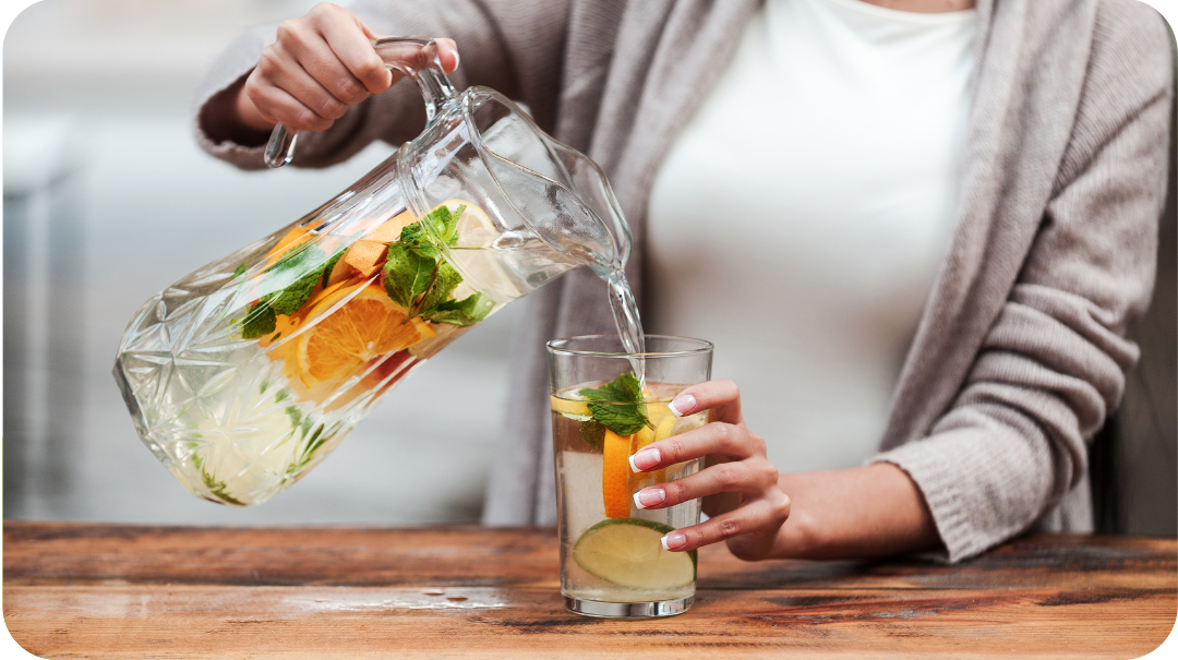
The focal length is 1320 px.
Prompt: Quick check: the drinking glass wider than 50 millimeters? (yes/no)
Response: Yes

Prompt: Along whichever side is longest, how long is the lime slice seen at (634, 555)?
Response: Roughly 59 millimeters.

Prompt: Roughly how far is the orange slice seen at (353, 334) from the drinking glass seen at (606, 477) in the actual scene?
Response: Around 141 millimeters.

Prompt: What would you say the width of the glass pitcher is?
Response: I'd say 130 millimeters.

